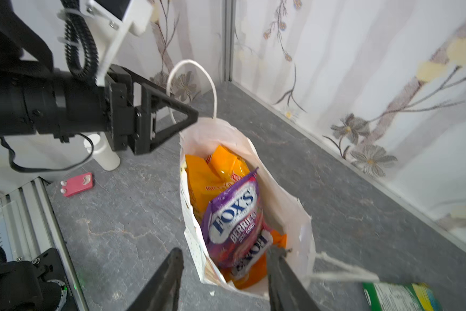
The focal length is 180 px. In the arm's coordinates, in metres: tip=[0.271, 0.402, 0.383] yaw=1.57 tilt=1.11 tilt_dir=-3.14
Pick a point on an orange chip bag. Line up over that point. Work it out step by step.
Orange chip bag: pixel (242, 277)
Spot straight below the gripper: (224, 289)
Error right in the picture: about 0.029 m
Error up in the picture: about 0.009 m
Picture right, in the arm's axes = (cos(yaw), sin(yaw)) = (cos(1.57), sin(1.57)) = (0.001, 1.000)
Picture up, in the arm's axes = (-sin(yaw), cos(yaw)) = (-1.000, 0.001)
Move = error right * picture right + error up * picture up = 0.029 * (0.001, 1.000) + 0.009 * (-1.000, 0.001) = (-0.009, 0.029) m
Goal = tip + move = (0.271, 0.402) + (-0.009, 0.029) = (0.262, 0.431) m
Length of the move = sqrt((-0.009)^2 + 0.029^2) = 0.030 m
Lined up before the move (within 0.02 m)? 0.030 >= 0.02, so no
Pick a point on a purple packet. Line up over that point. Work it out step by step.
Purple packet: pixel (231, 225)
Spot straight below the gripper: (224, 289)
Error right in the picture: about 0.013 m
Error up in the picture: about 0.064 m
Picture right, in the arm's axes = (cos(yaw), sin(yaw)) = (cos(1.57), sin(1.57)) = (0.001, 1.000)
Picture up, in the arm's axes = (-sin(yaw), cos(yaw)) = (-1.000, 0.001)
Move = error right * picture right + error up * picture up = 0.013 * (0.001, 1.000) + 0.064 * (-1.000, 0.001) = (-0.064, 0.013) m
Goal = tip + move = (0.271, 0.402) + (-0.064, 0.013) = (0.207, 0.415) m
Length of the move = sqrt((-0.064)^2 + 0.013^2) = 0.065 m
Lined up before the move (within 0.02 m)? 0.065 >= 0.02, so no
